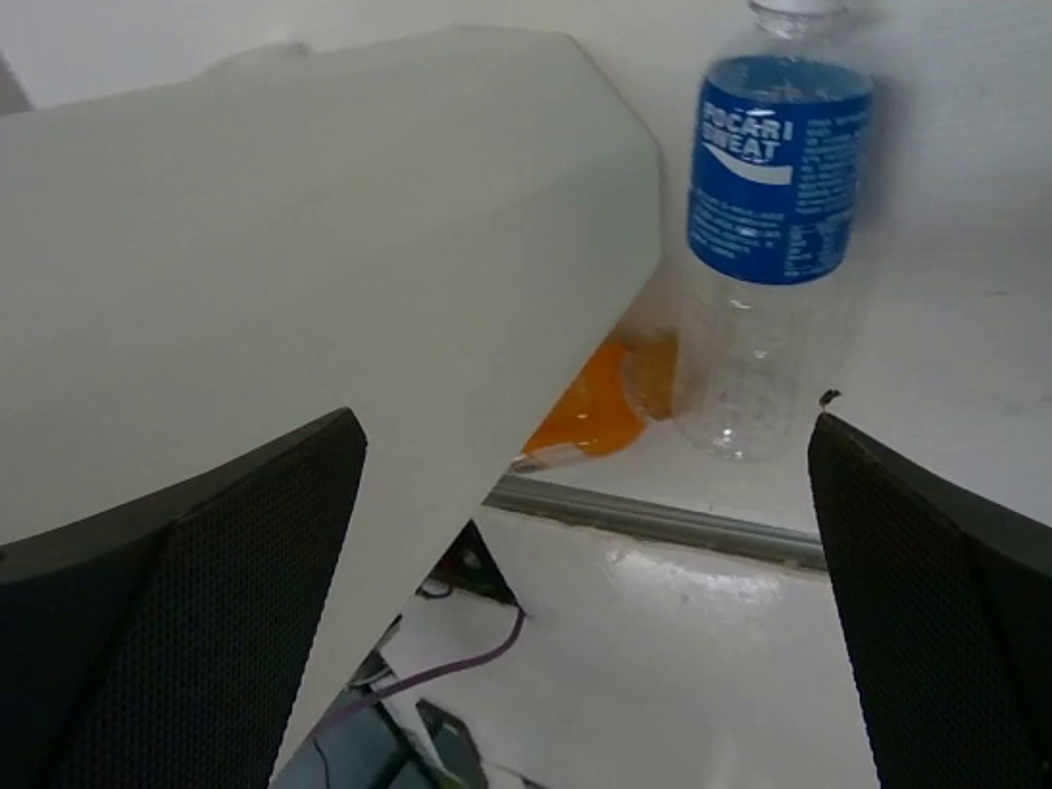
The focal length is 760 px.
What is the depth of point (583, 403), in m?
0.379
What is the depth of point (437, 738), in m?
1.005
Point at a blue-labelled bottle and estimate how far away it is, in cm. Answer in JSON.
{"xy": [783, 110], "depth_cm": 23.6}
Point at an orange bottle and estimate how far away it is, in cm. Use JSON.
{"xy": [618, 393], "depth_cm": 38.1}
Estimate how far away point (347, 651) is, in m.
0.222
